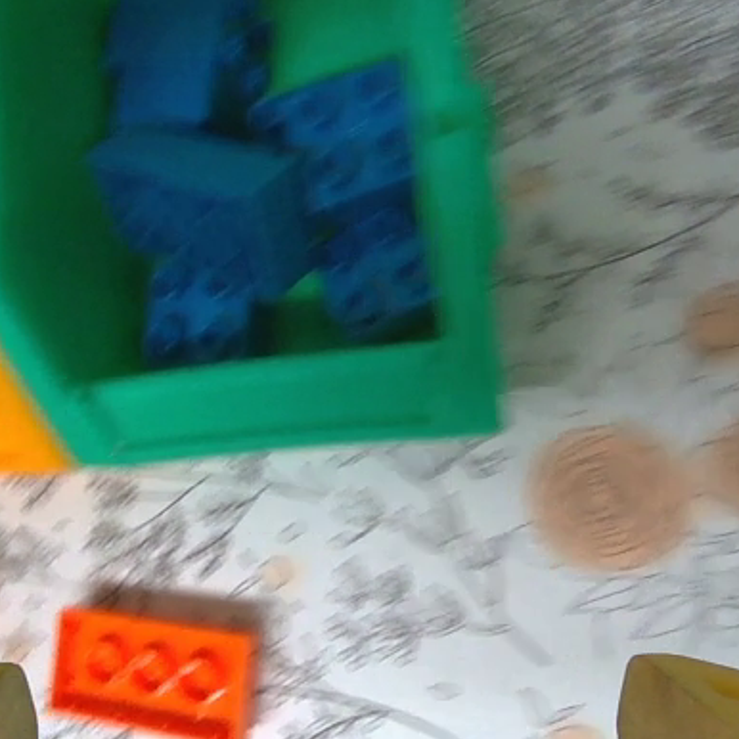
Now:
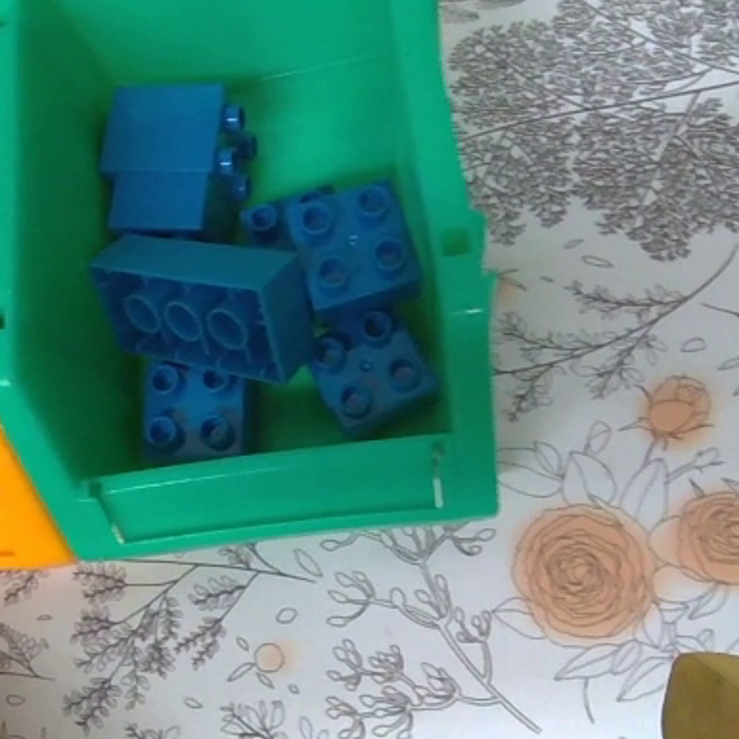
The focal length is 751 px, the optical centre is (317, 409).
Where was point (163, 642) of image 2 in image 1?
[172, 553]
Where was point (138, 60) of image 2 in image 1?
out of view
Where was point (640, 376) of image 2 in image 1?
[689, 282]
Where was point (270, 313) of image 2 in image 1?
[260, 209]
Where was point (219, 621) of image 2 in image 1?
[226, 534]
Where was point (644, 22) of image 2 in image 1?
out of view
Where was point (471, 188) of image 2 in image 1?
[507, 72]
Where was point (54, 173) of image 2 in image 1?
[45, 64]
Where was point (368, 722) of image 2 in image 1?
[369, 644]
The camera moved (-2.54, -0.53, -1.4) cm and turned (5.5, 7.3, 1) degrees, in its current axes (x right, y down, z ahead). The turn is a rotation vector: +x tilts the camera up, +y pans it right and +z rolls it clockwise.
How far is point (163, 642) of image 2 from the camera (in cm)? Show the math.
Match in image 1: (172, 553)
Lens distortion: small
With the camera's turn undone = (172, 553) rotated by (-5.5, -7.3, -1) degrees = (68, 639)
Disparity in x = 68 - 163 = -95 px
Pixels from centre = 68 - 317 = -249 px
Depth = (focal length · move right - pixels from centre · move ahead) / disparity = (751 · (-2.54) - (-249) · (-1.4)) / (-95) = (-1907.54 - 348.6) / (-95) = -2256.14 / (-95) = 23.7 cm
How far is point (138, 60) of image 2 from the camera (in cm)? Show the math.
Match in image 1: out of view, so can't triangulate
Estimated depth ≈ 25.3 cm
